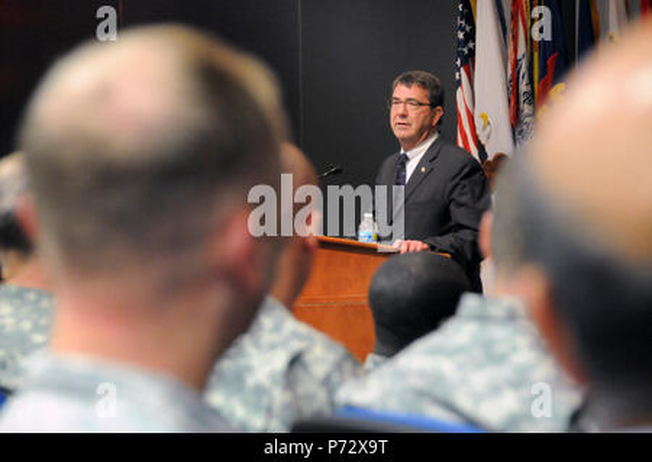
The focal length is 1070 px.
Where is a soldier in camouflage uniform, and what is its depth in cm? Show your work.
Position in the image: (281, 348)
Edges: (267, 429), (307, 160)
Size in pixels = √((307 - 267)² + (429 - 160)²) = 272 px
Physical size ≈ 56.0 cm
Depth = focal length · physical size / size in pixels = 1070 · 56.0 / 272 = 220.3 cm
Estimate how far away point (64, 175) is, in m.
1.417
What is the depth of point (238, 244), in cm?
147.2
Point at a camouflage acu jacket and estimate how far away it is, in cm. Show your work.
Position in the image: (475, 372)
Edges: (339, 393), (562, 375)
Size in pixels = √((562 - 339)² + (393 - 375)²) = 224 px
Physical size ≈ 40.0 cm
Depth = focal length · physical size / size in pixels = 1070 · 40.0 / 224 = 191.1 cm
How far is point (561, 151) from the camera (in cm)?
131.0
